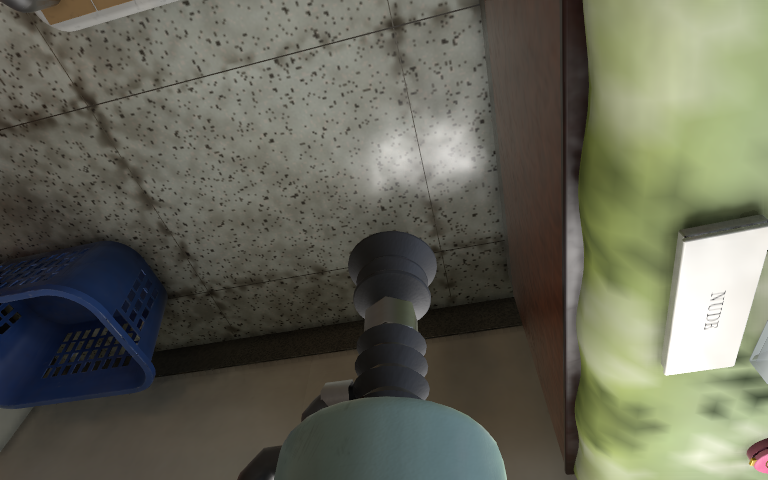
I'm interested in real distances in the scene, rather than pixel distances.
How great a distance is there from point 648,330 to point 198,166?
100.0cm

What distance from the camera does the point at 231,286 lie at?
1.326m

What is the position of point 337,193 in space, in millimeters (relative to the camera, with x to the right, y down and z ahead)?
(-118, -118, 1124)

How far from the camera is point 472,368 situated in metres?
1.166

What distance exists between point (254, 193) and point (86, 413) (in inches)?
36.17

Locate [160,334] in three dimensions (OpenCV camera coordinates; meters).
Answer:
(-0.740, 0.313, 1.464)

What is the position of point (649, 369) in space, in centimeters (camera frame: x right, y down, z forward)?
(31.7, 15.5, 52.8)

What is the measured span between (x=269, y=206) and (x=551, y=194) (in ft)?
2.607

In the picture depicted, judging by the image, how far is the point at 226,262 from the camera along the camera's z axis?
1.271 m

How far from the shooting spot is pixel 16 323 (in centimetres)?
135.5

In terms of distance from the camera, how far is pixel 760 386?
0.544 meters

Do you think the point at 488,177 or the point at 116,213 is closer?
the point at 488,177

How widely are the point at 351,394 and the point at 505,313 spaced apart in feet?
4.086

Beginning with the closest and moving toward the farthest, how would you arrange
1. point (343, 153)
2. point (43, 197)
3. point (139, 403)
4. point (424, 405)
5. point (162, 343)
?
1. point (424, 405)
2. point (343, 153)
3. point (43, 197)
4. point (139, 403)
5. point (162, 343)

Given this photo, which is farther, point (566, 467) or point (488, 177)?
point (488, 177)

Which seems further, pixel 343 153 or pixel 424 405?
pixel 343 153

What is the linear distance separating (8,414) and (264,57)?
137.7cm

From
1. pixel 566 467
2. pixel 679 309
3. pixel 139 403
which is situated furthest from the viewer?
pixel 139 403

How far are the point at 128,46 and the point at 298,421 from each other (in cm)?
96.7

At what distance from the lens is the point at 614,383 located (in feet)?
1.844

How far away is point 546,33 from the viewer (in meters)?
0.435

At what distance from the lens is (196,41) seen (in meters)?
0.916

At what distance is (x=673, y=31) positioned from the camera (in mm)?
312
